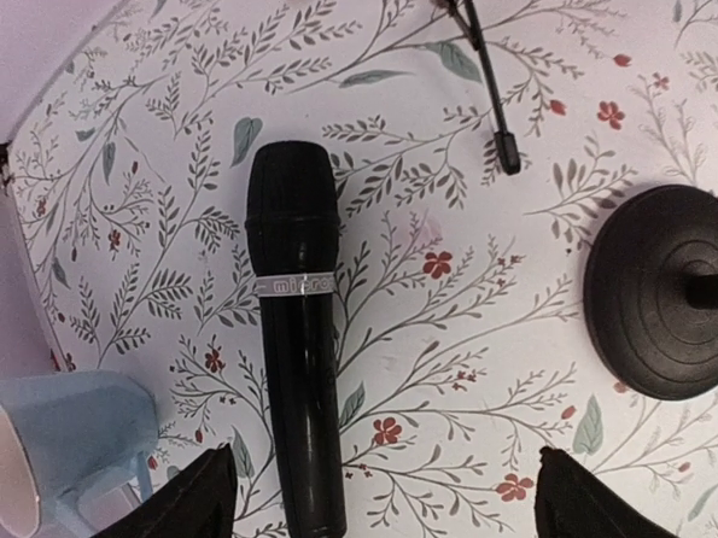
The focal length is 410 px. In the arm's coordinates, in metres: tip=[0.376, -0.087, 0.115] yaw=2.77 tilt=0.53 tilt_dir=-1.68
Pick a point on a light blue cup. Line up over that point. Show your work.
Light blue cup: at (79, 432)
Going straight down, the gripper lands at: (418, 384)
Gap right in the picture ≈ -0.157 m
Gap up in the picture ≈ -0.024 m
Picture right, in the arm's axes = (cos(yaw), sin(yaw)) = (cos(2.77), sin(2.77)) = (-0.932, 0.363)
Picture up, in the arm's axes = (-sin(yaw), cos(yaw)) = (-0.363, -0.932)
Move = gap right × picture right + gap up × picture up = -0.157 × (-0.932, 0.363) + (-0.024) × (-0.363, -0.932) = (0.155, -0.035) m
New position = tip + move = (0.376, -0.087) + (0.155, -0.035) = (0.531, -0.122) m
Length of the move = √(0.155² + (-0.035)²) = 0.159 m
Lined up before moving (within 0.02 m)? 0.159 ≥ 0.02, so no
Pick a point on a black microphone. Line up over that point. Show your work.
Black microphone: at (293, 221)
Going straight down, the gripper lands at: (418, 384)
Gap right in the picture ≈ -0.051 m
Gap up in the picture ≈ 0.078 m
Picture right, in the arm's axes = (cos(yaw), sin(yaw)) = (cos(2.77), sin(2.77)) = (-0.932, 0.363)
Picture up, in the arm's axes = (-sin(yaw), cos(yaw)) = (-0.363, -0.932)
Move = gap right × picture right + gap up × picture up = -0.051 × (-0.932, 0.363) + 0.078 × (-0.363, -0.932) = (0.019, -0.091) m
New position = tip + move = (0.376, -0.087) + (0.019, -0.091) = (0.395, -0.178) m
Length of the move = √(0.019² + (-0.091)²) = 0.093 m
Lined up before moving (within 0.02 m)? 0.093 ≥ 0.02, so no
